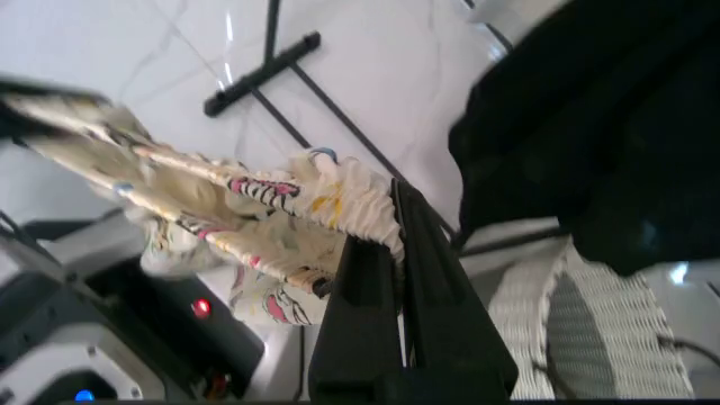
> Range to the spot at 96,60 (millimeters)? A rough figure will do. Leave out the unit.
894
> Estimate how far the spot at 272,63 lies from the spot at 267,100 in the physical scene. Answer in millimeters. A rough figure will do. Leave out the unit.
103
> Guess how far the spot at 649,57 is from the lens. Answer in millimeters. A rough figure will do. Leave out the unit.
376
